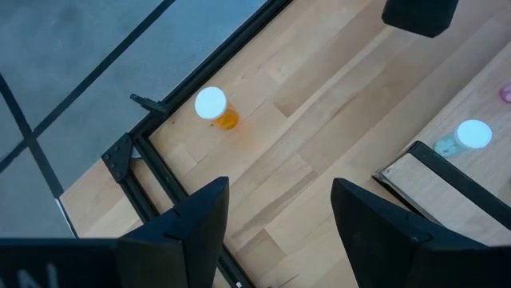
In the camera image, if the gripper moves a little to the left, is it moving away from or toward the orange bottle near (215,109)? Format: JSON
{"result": "toward"}
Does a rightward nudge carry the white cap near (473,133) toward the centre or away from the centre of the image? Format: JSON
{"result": "away from the centre"}
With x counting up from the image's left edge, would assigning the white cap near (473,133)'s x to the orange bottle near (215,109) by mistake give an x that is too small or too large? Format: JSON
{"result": "too large"}
